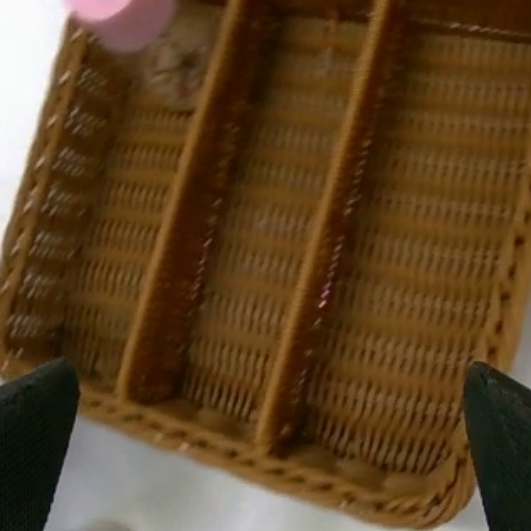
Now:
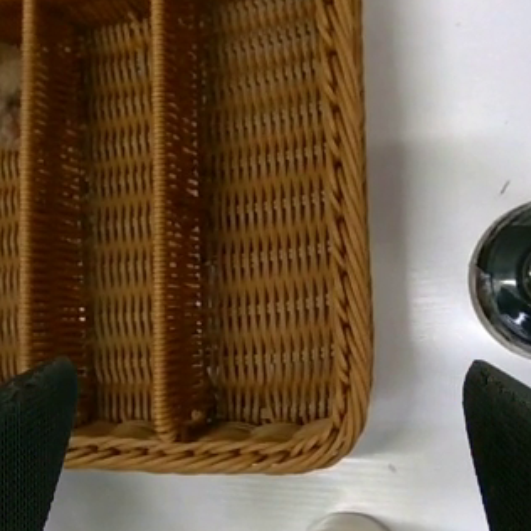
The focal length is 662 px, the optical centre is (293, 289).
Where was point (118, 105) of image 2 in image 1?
[291, 97]
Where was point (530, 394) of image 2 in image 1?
on the gripper
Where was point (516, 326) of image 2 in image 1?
out of view
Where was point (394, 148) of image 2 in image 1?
out of view
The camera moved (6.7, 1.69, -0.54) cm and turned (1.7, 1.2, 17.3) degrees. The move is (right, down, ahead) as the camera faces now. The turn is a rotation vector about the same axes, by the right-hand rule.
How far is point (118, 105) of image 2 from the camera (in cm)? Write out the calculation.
Same point in image 1: (291, 97)
Lens distortion: small
Corrected for the turn = (291, 97) rotated by (-1.7, -1.2, -17.3) degrees = (224, 129)
Disparity in x = 224 - 118 = 106 px
Pixels from centre = 224 - 293 = -69 px
Depth = (focal length × move right - pixels from centre × move ahead) / disparity = (662 × 6.7 - (-69) × (-0.54)) / 106 = (4435.4 - 37.26) / 106 = 4398.14 / 106 = 41.5 cm
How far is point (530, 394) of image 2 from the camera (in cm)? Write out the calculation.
Same point in image 1: it moves with the camera, so can't triangulate
Depth by eye ≈ 11.9 cm
